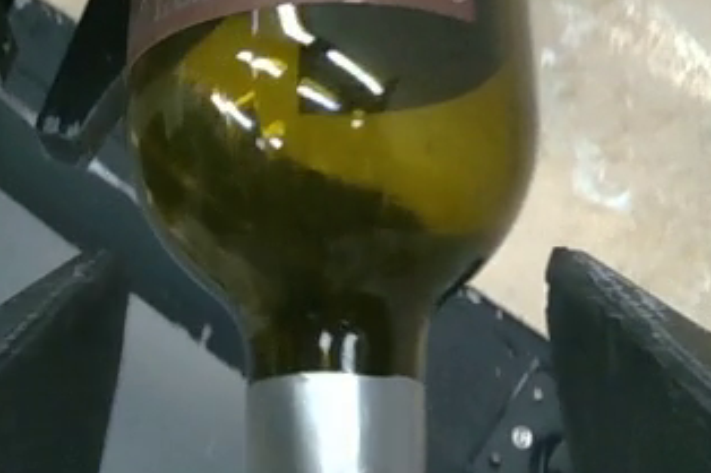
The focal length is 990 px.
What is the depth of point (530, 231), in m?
0.516
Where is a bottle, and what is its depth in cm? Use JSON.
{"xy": [333, 98], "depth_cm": 14.9}
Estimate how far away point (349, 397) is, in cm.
14.7
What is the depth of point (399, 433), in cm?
14.9
